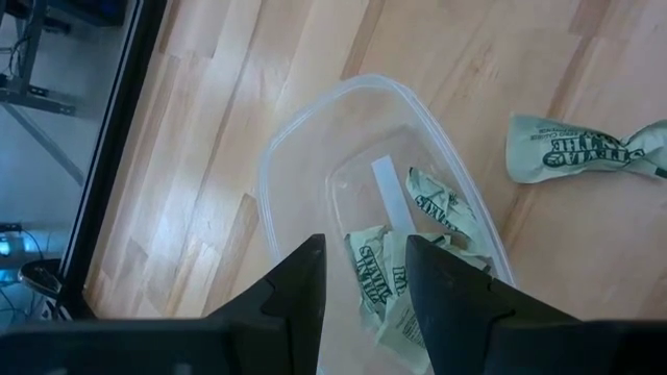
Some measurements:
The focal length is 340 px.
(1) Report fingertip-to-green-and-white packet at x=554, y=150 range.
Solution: 9.2 cm
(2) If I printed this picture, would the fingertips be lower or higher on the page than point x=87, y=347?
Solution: higher
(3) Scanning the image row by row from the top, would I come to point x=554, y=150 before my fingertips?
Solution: yes
